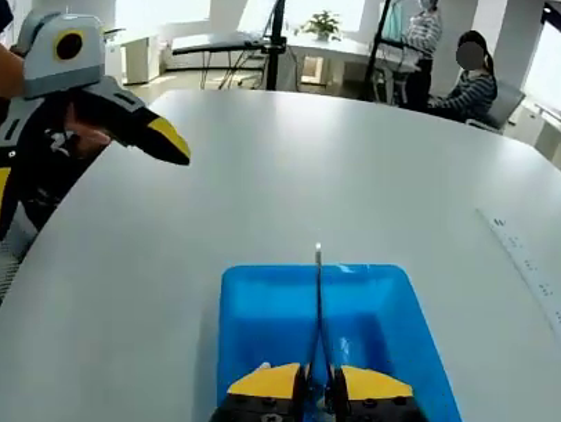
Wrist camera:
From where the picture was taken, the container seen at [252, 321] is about 0.2 meters away.
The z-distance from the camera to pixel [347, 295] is 0.2 meters.
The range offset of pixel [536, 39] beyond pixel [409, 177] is 2.1 meters.
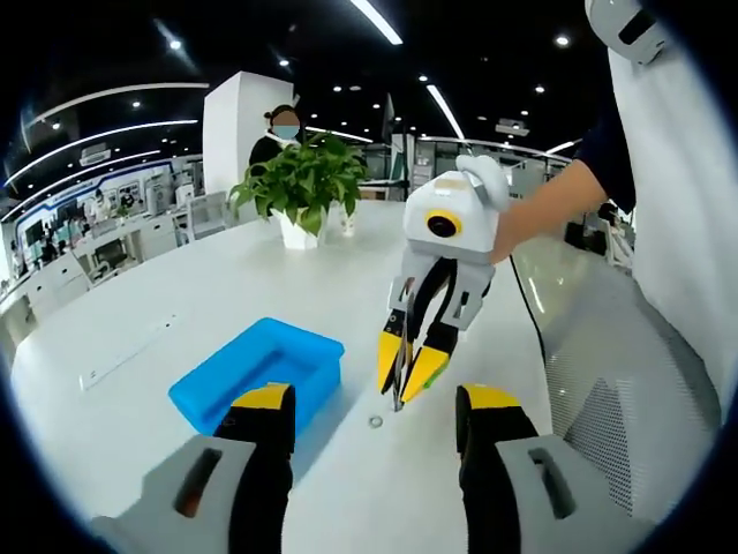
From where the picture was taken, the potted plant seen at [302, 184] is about 0.5 meters away.
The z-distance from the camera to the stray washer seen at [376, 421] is 0.2 meters.
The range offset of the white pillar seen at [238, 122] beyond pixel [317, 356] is 2.0 meters.
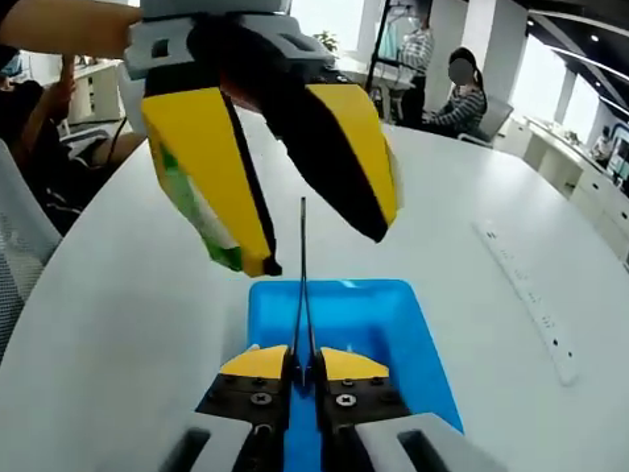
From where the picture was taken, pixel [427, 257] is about 0.3 meters away.
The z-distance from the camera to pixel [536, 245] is 0.4 meters.
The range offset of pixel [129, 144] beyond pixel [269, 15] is 0.6 meters.
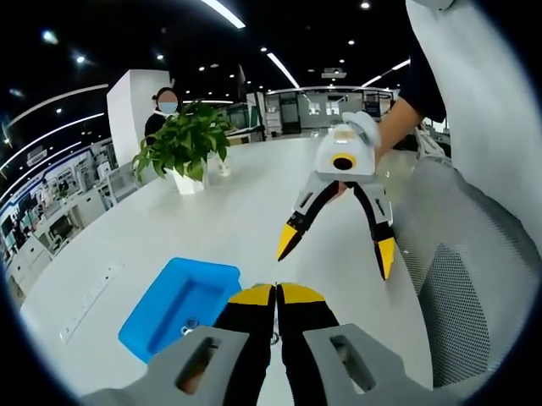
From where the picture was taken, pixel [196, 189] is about 0.6 meters away.
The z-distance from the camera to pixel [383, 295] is 0.2 meters.
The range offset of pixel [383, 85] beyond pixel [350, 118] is 4.0 meters.
